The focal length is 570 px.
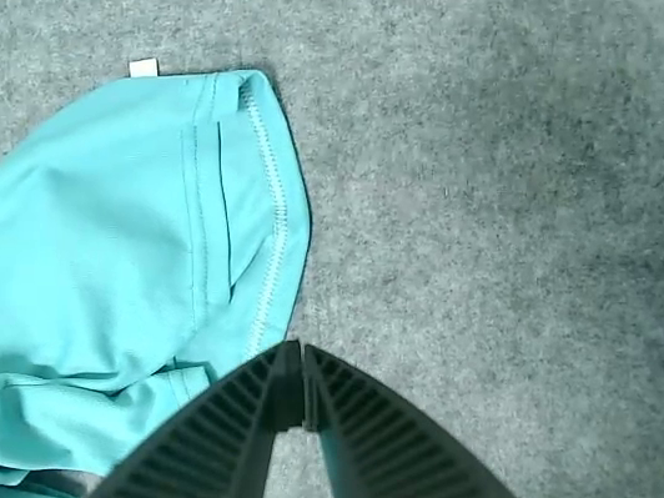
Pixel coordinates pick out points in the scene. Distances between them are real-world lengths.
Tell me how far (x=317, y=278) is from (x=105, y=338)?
0.090 m

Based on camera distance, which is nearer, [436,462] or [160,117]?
[436,462]

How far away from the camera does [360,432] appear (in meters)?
0.099

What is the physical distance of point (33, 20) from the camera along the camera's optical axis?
0.762 feet

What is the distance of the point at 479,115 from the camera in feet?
0.762

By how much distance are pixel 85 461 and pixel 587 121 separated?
0.244 metres

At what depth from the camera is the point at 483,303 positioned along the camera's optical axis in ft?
0.814

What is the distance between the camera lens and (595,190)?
23.7 cm

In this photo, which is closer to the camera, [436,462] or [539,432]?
[436,462]

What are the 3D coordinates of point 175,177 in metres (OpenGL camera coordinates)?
(-0.064, 0.029, -0.233)

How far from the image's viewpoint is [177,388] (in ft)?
0.769

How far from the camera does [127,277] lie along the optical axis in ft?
0.756

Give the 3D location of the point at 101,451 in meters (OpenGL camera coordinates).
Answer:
(-0.093, -0.082, -0.229)

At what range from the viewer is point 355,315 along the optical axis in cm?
25.1

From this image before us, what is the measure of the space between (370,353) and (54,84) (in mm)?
176

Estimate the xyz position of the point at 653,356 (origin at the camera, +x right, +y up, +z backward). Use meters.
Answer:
(0.140, -0.047, -0.250)

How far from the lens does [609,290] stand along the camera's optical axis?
24.5 cm

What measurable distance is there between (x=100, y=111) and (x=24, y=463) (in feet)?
0.465

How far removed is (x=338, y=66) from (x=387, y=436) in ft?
0.559

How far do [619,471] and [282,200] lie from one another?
0.648 ft

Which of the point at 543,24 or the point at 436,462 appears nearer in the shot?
the point at 436,462
